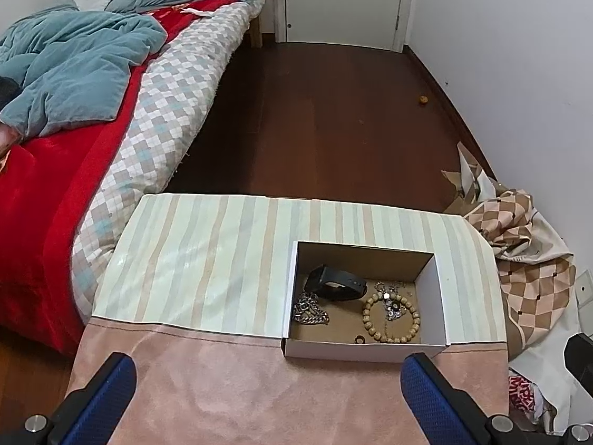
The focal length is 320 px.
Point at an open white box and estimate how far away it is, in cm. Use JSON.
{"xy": [365, 354], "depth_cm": 32.6}
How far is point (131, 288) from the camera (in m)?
0.415
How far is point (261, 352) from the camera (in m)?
0.368
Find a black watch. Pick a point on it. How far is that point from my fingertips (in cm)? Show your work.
Where the fingertips would meet: pixel (266, 344), depth ~ 13.1 cm
Black watch: pixel (336, 282), depth ~ 35.5 cm
Forward = object depth - fingertip depth = 35.5 - 13.1 = 22.4 cm
Right of the fingertips ~ 7.7 cm
Down from the fingertips ~ -1.0 cm
Straight-line distance = sqrt(forward**2 + right**2 + down**2) = sqrt(22.4**2 + 7.7**2 + (-1.0)**2) = 23.7 cm
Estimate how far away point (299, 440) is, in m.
0.311
